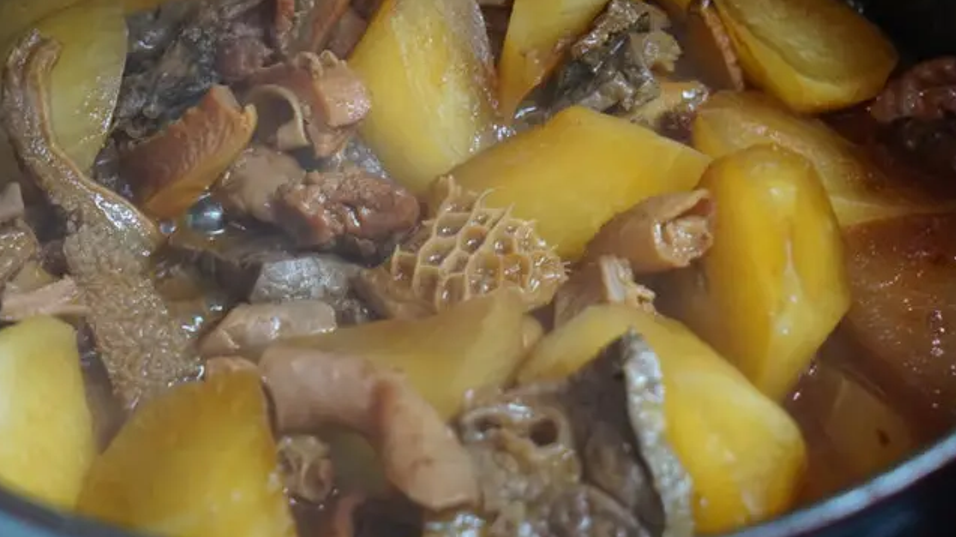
**Question:** Depth estimate for the dark meat chunk @ (98, 240), please. Reply in plain English.
**Answer:** Relative to the camera, the dark meat chunk @ (98, 240) sits at a depth of 14.8 inches.

**Question:** Along the viewing direction, how far away is the stew in pot @ (425, 230)? Reply in plain English.
**Answer:** In this image, the depth of the stew in pot @ (425, 230) is roughly 14.6 inches.

